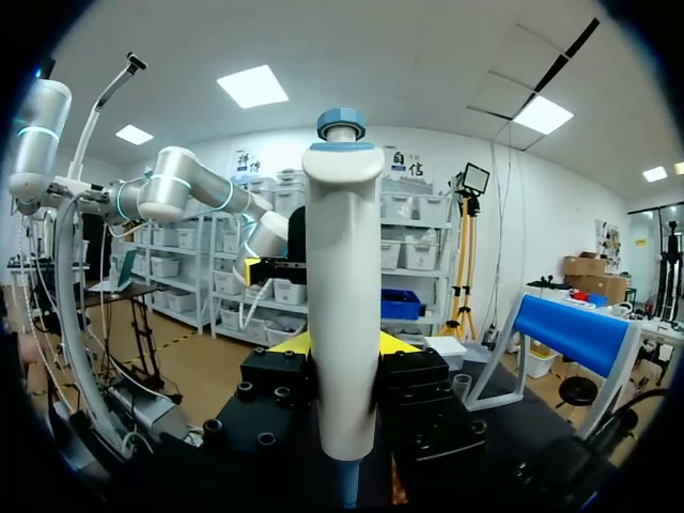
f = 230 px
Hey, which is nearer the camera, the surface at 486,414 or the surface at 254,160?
surface at 486,414
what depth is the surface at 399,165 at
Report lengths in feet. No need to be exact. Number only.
8
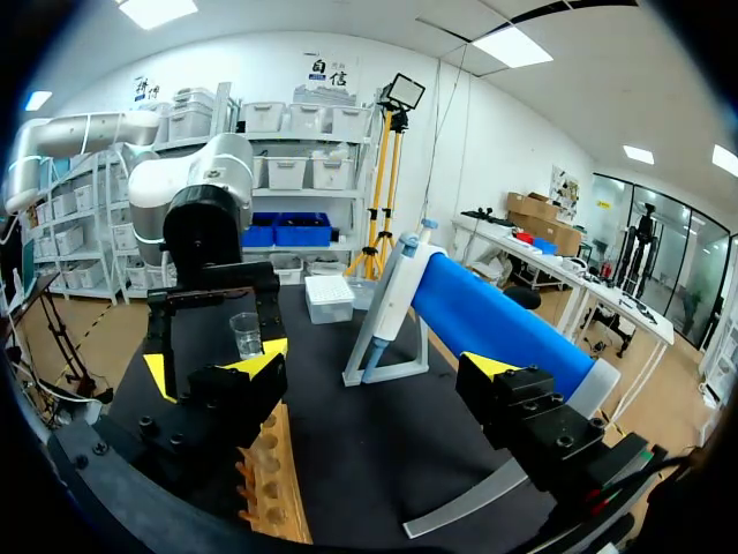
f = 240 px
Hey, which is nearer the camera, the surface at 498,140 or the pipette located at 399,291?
pipette located at 399,291
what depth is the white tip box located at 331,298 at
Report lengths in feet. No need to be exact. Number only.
2
